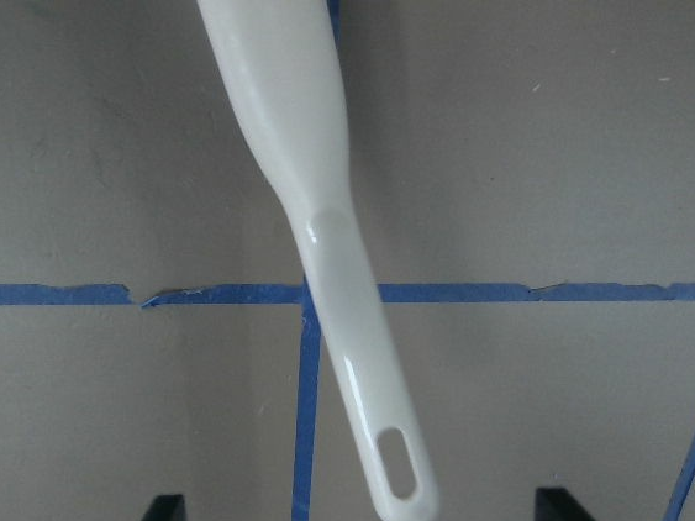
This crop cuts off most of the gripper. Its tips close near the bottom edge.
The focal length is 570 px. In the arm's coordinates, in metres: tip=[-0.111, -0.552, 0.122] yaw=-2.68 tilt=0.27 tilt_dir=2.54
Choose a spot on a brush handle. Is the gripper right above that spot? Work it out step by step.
Brush handle: pixel (274, 48)
Where the gripper would land: (305, 334)
Offset right in the image ≈ -0.013 m
Offset up in the image ≈ 0.123 m
Image right, in the arm's axes = (cos(yaw), sin(yaw)) = (cos(-2.68), sin(-2.68)) = (-0.895, -0.445)
Image up, in the arm's axes = (-sin(yaw), cos(yaw)) = (0.445, -0.895)
Move = offset right · image right + offset up · image up = -0.013 · (-0.895, -0.445) + 0.123 · (0.445, -0.895) = (0.066, -0.104) m
Goal = tip + move = (-0.111, -0.552) + (0.066, -0.104) = (-0.045, -0.656) m
Distance to move = √(0.066² + (-0.104)²) = 0.123 m
Lined up (within 0.02 m)? 0.123 ≥ 0.02, so no
